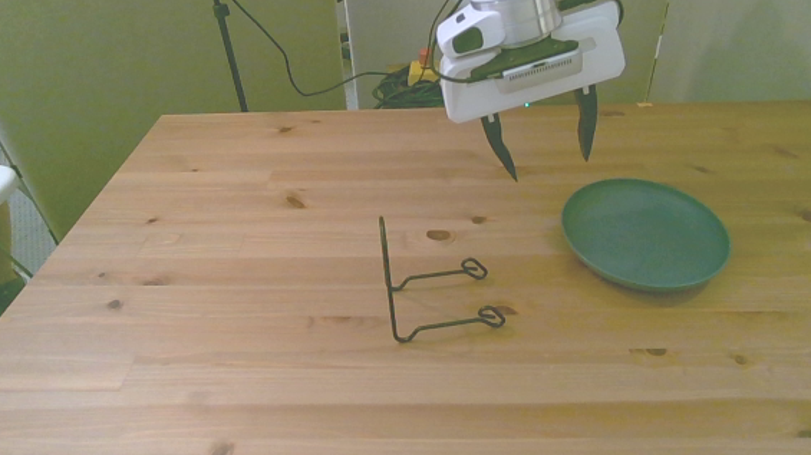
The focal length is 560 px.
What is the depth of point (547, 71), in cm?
59.8
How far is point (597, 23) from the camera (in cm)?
57.5
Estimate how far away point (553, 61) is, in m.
0.593
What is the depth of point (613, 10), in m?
0.584
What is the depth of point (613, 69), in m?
0.599
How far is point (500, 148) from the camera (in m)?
0.648
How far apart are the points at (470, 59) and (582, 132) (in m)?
0.165
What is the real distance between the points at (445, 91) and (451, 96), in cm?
1.0
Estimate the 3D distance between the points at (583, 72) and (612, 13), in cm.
6.6
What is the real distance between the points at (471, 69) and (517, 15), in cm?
8.1
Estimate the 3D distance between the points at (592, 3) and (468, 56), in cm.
14.0
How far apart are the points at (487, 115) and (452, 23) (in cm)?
10.9
